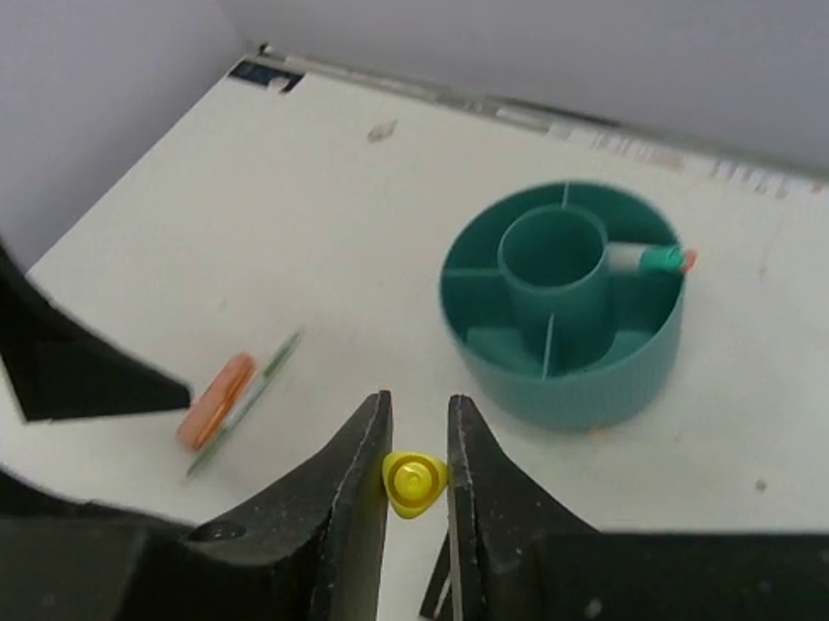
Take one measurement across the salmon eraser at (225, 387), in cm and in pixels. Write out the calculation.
Real size ≈ 8.6 cm
Edges: (184, 445), (248, 355)
Size in pixels = √((248 - 184)² + (445 - 355)²) = 110 px
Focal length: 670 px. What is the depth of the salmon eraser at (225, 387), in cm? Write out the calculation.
Depth = focal length × real size / size in pixels = 670 × 8.6 / 110 = 52.4 cm
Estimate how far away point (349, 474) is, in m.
0.098
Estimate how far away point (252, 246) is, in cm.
62.7
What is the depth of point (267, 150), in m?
0.699
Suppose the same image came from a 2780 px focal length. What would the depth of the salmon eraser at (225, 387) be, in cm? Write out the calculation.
Depth = focal length × real size / size in pixels = 2780 × 8.6 / 110 = 217.3 cm
